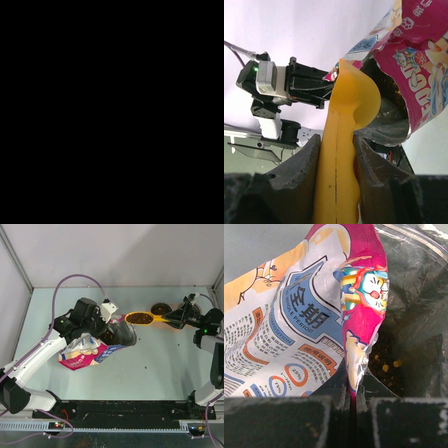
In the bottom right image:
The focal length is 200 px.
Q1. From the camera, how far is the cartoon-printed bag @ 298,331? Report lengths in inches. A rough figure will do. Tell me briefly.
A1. Depth: 6 inches.

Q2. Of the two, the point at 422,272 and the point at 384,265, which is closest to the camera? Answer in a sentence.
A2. The point at 384,265 is nearer the lens.

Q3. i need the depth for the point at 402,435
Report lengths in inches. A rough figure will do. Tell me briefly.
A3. Maybe 1 inch.

